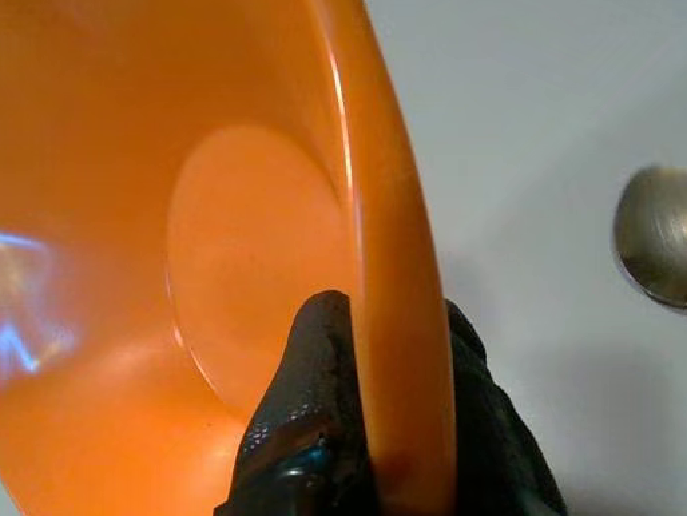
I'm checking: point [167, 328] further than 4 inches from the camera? yes
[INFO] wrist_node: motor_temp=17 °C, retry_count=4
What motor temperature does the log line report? The log line reports a motor temperature of 17 °C.
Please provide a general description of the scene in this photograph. A dark gripper is holding the rim of a glossy orange bowl, which fills much of the left side of the view. The surface behind it is plain and pale grey. A rounded metallic object is partly visible at the right edge.
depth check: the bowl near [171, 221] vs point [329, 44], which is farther The bowl near [171, 221] is the more distant one.
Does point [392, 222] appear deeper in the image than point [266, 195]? no
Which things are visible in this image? An orange bowl, dark gripper fingers, a rounded metallic object and a pale grey surface are visible.
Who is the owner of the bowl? The photograph cannot show that.
